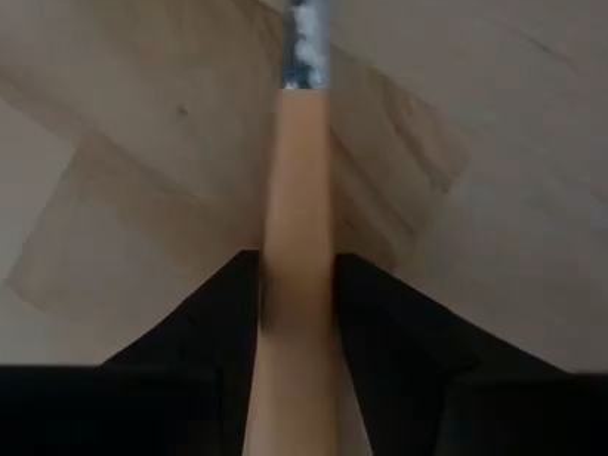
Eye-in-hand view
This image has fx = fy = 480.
how much left or right till im lined up with the orange handle
Measure in centimeters. Answer: 0.3 to the left
